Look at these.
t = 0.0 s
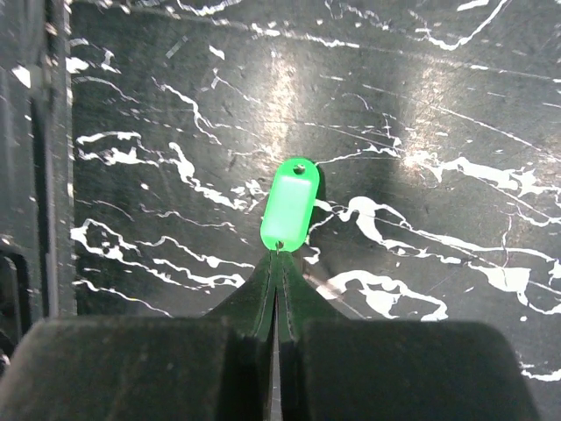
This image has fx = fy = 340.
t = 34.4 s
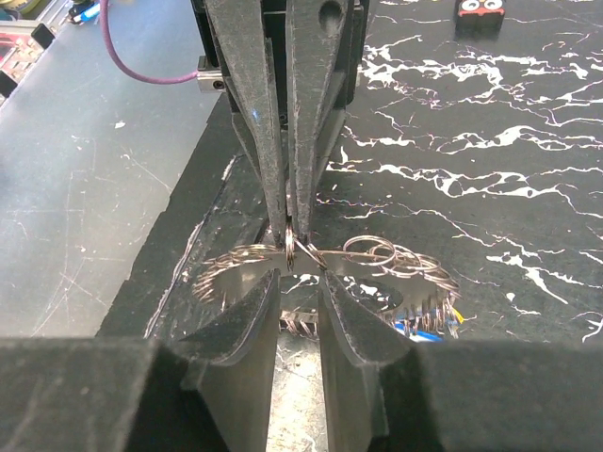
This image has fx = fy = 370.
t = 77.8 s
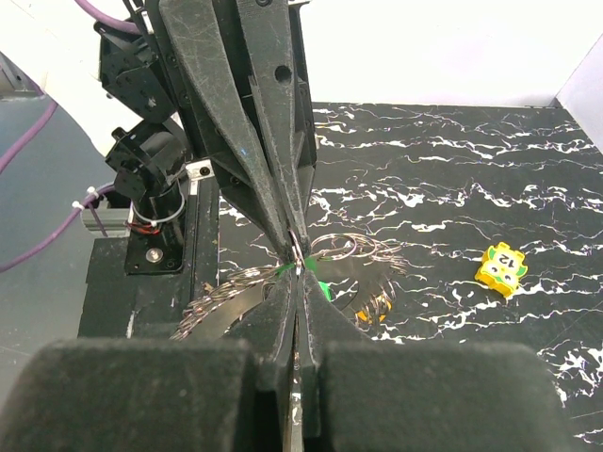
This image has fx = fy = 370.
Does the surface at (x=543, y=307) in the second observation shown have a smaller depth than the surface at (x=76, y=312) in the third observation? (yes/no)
Yes.
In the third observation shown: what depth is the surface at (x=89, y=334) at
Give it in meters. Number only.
0.403
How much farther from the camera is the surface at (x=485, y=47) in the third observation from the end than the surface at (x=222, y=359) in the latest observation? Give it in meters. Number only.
0.109
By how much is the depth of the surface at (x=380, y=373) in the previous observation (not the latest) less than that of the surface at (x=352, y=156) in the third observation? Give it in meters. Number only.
0.565
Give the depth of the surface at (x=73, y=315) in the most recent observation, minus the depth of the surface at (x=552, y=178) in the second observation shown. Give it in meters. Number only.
0.091
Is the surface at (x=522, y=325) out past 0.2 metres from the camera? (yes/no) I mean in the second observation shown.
Yes.
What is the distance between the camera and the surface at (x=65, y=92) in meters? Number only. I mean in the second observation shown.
0.548
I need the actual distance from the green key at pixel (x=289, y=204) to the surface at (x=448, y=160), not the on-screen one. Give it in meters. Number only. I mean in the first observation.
0.076
